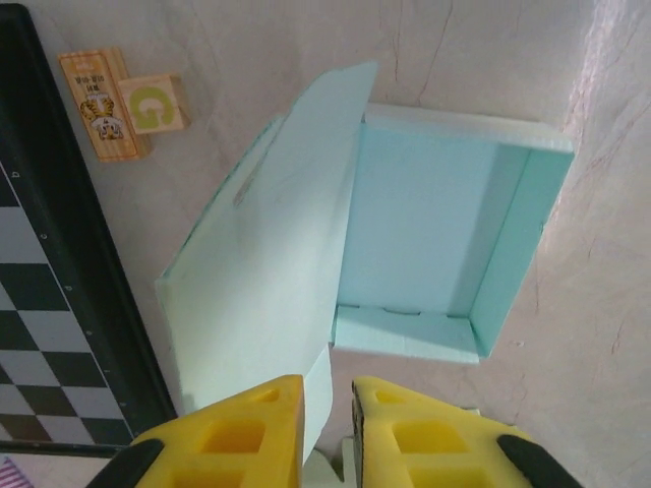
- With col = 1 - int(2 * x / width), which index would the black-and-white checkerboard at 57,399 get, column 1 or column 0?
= column 1
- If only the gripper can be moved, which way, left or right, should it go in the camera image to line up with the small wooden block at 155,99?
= left
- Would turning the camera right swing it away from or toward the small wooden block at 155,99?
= away from
